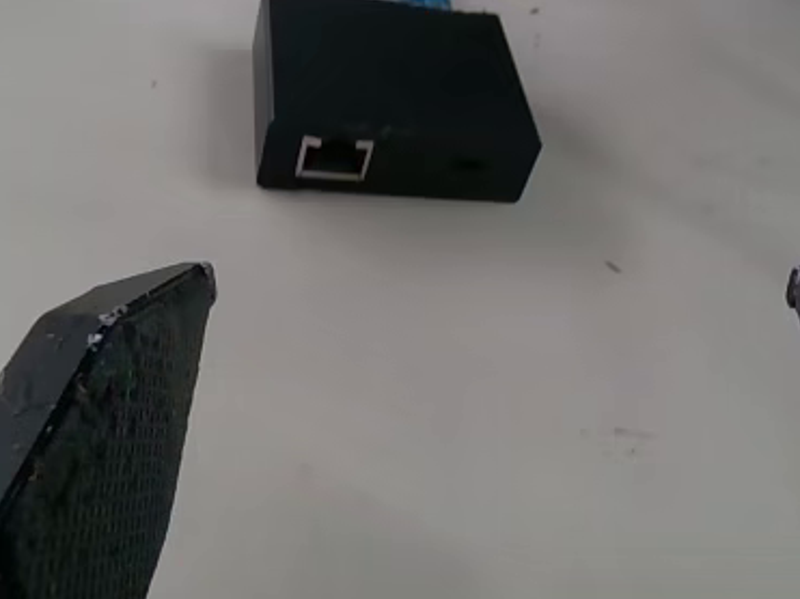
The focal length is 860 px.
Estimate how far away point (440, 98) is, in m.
0.179
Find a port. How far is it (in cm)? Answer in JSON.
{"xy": [326, 158], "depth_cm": 17.1}
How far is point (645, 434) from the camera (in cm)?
15.6
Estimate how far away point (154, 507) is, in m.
0.080
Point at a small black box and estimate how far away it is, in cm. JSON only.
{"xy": [384, 98], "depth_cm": 17.4}
